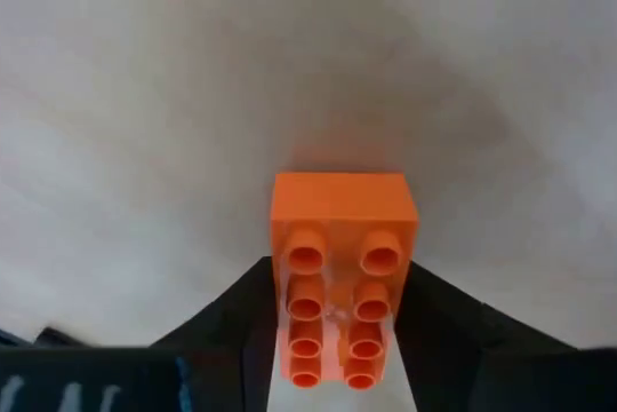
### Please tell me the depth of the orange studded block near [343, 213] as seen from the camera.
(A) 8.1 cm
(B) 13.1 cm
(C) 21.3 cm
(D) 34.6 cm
(A)

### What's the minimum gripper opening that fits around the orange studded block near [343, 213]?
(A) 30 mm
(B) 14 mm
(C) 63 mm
(A)

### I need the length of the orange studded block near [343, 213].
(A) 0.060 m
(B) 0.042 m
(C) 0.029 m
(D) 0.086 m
(A)

